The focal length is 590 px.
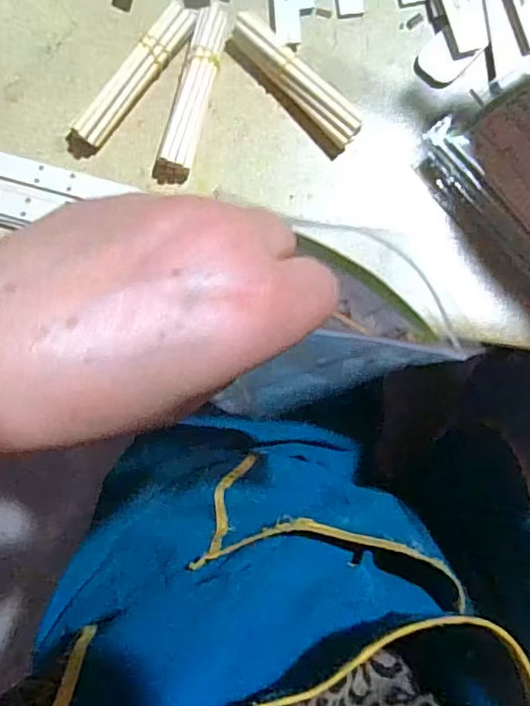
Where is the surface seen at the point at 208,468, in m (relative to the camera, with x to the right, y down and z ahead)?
(-0.047, 0.096, 0.499)

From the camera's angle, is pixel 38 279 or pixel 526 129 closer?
pixel 38 279

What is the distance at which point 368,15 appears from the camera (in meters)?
0.369

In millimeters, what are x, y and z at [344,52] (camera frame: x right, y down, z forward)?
(50, -190, 367)

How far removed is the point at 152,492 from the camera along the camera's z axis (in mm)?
493

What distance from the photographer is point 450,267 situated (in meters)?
0.361

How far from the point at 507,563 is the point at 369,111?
0.400 meters

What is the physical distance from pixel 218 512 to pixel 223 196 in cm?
25.1

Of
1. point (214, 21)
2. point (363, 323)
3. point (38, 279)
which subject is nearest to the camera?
point (38, 279)

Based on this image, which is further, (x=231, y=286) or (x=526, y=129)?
(x=526, y=129)

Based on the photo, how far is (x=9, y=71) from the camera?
0.358 metres

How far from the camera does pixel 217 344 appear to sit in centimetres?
17.2

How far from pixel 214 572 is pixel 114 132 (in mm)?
297

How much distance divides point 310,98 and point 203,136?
0.225 feet

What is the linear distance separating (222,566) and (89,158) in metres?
0.284

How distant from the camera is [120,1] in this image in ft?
1.197

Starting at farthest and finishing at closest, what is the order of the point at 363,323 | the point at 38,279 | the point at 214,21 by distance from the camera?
the point at 214,21 → the point at 363,323 → the point at 38,279

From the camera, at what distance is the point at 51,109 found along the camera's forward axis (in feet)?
1.178

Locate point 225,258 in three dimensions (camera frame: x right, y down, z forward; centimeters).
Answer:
(-1.2, -2.8, 17.2)

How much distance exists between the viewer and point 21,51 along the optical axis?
36.0 centimetres

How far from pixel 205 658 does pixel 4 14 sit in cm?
39.3

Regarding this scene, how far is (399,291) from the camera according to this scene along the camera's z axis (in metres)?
0.284

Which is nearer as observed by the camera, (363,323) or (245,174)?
(363,323)
